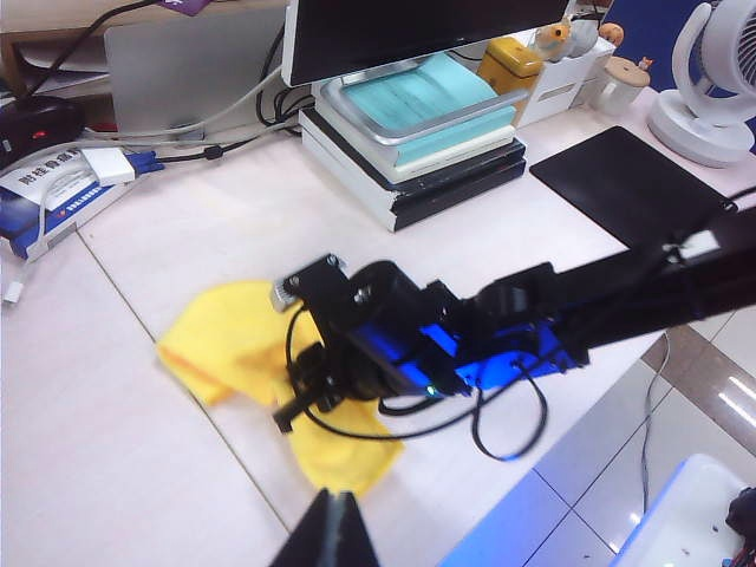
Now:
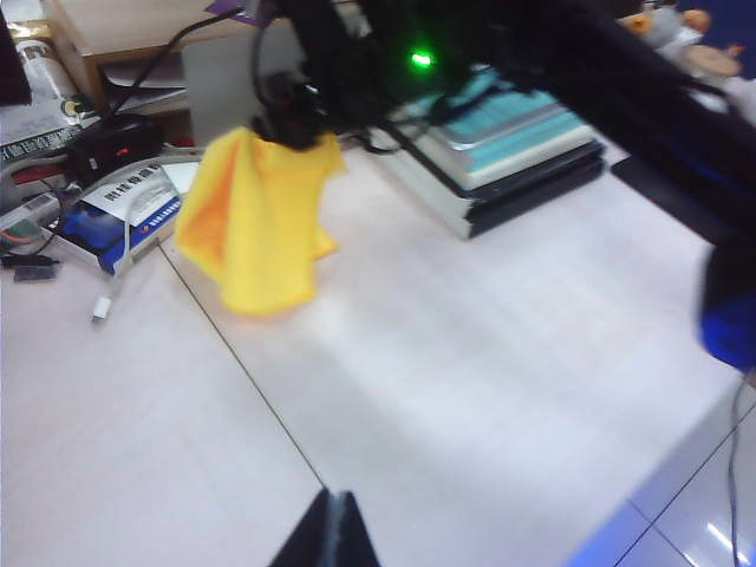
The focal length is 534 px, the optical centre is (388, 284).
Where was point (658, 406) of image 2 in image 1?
[565, 387]
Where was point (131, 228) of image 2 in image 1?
[47, 212]
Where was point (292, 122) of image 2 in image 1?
moved
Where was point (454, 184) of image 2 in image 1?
[380, 177]
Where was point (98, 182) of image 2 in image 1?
[12, 165]
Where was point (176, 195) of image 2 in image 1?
[96, 180]
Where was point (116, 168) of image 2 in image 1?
[32, 151]
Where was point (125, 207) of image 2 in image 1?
[41, 191]
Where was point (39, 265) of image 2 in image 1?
out of view
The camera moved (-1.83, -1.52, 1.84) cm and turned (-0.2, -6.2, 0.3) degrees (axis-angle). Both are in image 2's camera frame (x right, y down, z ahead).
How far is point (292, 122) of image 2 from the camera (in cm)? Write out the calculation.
Same point in image 1: it moved, so can't triangulate
Estimated depth ≈ 40.1 cm
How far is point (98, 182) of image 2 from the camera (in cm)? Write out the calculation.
Same point in image 1: (12, 165)
Lens distortion: small
Corrected for the turn = (12, 165) rotated by (0.2, 6.2, -0.3) degrees = (92, 173)
Shift in y = 173 − 182 = -9 px, too small to triangulate
Estimated depth ≈ 61.9 cm
